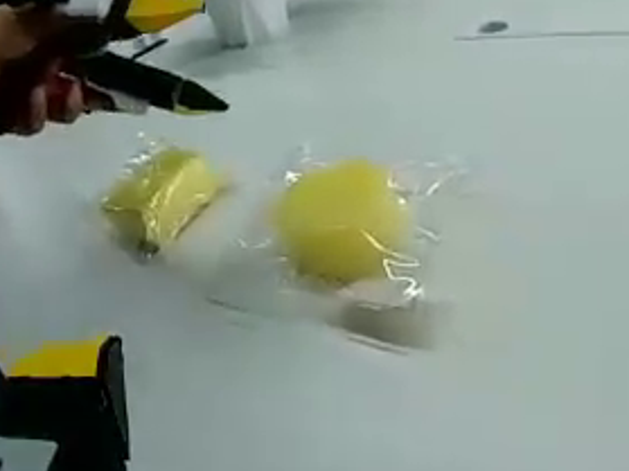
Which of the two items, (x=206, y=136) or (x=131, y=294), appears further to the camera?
(x=206, y=136)

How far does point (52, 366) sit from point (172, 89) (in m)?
0.293

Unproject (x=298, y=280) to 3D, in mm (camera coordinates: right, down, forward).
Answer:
(-11, 29, 307)

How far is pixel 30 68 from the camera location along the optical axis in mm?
289

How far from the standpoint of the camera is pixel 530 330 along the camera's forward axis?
21.8 centimetres

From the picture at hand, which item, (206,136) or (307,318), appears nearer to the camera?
(307,318)

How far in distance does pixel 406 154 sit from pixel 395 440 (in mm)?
234

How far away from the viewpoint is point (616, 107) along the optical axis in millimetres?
315

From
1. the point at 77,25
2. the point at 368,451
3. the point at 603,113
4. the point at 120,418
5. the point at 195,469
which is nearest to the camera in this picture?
the point at 120,418

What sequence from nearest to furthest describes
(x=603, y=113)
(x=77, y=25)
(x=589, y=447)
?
(x=589, y=447)
(x=77, y=25)
(x=603, y=113)

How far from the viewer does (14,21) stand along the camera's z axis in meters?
0.265

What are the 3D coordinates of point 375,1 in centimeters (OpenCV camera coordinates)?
(9.9, -41.3, 76.3)

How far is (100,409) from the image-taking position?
85 millimetres

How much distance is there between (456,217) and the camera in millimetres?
298

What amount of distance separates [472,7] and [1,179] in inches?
33.66

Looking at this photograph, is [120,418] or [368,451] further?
[368,451]

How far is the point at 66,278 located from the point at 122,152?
240 mm

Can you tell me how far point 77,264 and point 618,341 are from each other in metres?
0.431

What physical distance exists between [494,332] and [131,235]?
0.313 metres

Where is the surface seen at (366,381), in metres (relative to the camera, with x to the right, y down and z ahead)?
(0.023, 0.075, 0.234)

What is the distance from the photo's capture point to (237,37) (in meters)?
0.784

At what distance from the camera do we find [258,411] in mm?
243

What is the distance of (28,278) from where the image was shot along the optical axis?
1.410ft
